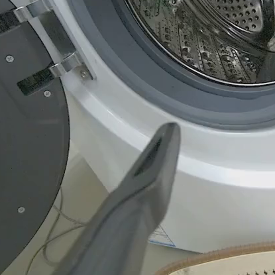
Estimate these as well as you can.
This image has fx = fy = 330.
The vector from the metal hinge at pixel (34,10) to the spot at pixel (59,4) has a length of 3 cm.
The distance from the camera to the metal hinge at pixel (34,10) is 42 cm.
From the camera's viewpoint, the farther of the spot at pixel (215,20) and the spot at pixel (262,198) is the spot at pixel (215,20).
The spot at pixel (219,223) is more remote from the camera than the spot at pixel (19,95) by 8 cm.
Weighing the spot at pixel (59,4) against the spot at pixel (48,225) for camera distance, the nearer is the spot at pixel (59,4).
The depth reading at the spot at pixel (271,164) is 39 cm.
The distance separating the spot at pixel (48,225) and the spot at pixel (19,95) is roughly 65 cm.
